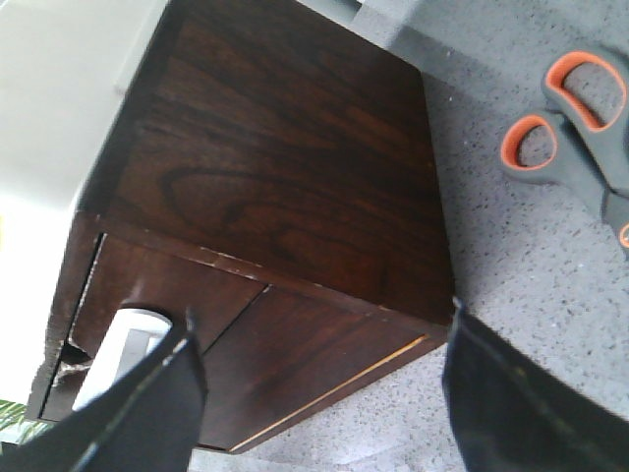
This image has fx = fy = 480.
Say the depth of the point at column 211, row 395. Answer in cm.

36.9

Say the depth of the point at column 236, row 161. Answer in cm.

25.6

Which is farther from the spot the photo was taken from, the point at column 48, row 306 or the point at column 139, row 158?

point at column 48, row 306

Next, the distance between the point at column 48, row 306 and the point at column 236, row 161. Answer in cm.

13.7

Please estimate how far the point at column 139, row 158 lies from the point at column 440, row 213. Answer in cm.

19.4

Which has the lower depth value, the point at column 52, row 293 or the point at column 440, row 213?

point at column 52, row 293

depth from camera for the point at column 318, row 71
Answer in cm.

33.9

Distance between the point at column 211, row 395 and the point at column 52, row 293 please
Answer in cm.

15.4

